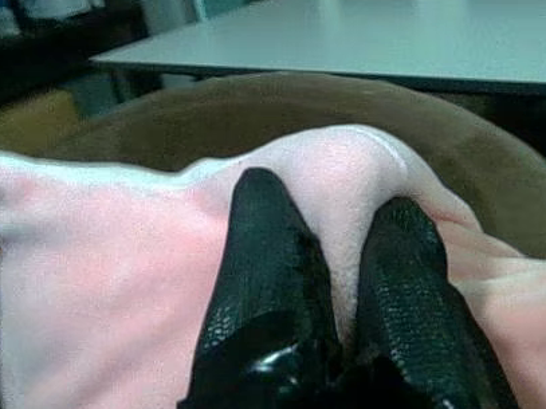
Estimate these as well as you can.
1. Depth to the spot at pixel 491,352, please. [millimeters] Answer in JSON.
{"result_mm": 64}
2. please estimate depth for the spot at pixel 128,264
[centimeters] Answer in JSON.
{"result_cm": 12.0}
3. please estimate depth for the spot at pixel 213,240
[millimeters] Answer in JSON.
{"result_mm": 113}
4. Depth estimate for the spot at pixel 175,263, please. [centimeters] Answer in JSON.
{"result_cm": 11.5}
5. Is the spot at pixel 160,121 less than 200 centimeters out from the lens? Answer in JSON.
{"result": true}
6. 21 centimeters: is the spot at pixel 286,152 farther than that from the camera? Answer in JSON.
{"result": false}
